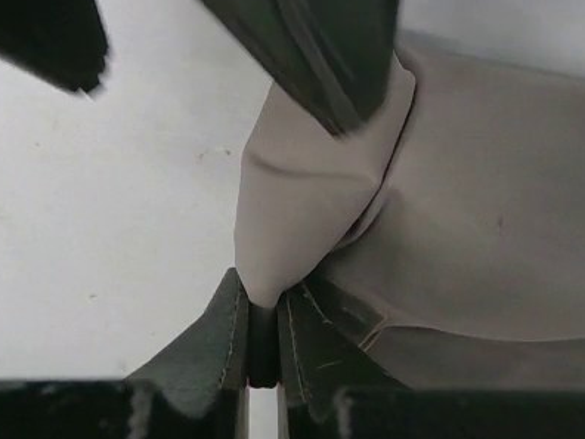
The spot at pixel 352,356 is how far from the underwear located at 529,228?
[A] 10.0 cm
[B] 5.8 cm
[C] 17.0 cm
[D] 3.4 cm
B
Estimate the real-world distance between the spot at pixel 12,287 and the spot at pixel 384,373.
[A] 8.2 cm
[B] 15.4 cm
[C] 54.5 cm
[D] 29.0 cm
B
How distant is the spot at pixel 195,58 from the spot at pixel 155,280?
[A] 23.7 cm
[B] 6.5 cm
[C] 15.4 cm
[D] 10.1 cm
B
